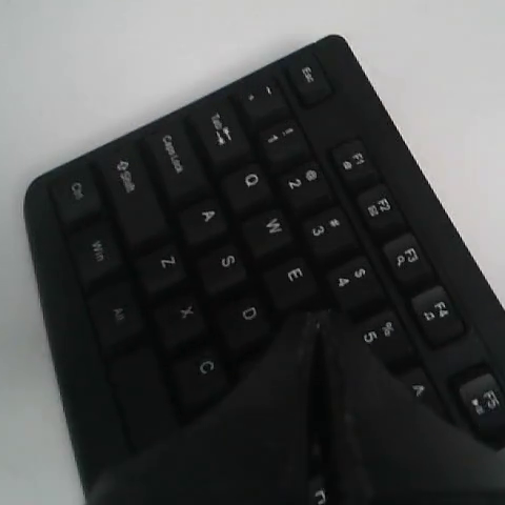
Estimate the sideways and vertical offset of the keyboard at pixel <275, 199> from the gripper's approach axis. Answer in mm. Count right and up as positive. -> -13, 21
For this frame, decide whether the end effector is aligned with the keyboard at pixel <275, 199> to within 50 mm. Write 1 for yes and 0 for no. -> 1
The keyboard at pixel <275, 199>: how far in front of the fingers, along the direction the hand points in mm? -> 73
